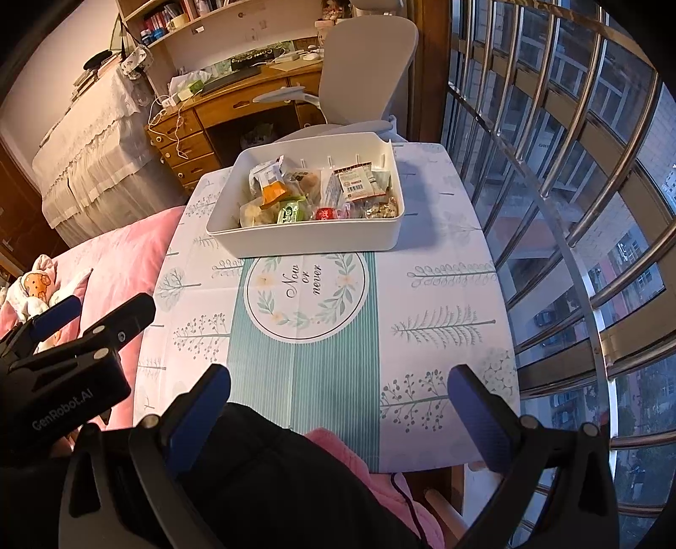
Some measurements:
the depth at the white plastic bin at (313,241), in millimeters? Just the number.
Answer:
385
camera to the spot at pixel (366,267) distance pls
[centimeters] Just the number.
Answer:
40.1
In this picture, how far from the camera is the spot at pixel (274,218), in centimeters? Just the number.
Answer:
41.0
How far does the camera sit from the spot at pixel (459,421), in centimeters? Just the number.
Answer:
28.5
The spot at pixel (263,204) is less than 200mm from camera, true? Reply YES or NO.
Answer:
NO.
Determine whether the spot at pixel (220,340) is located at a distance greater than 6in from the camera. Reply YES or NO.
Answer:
YES.
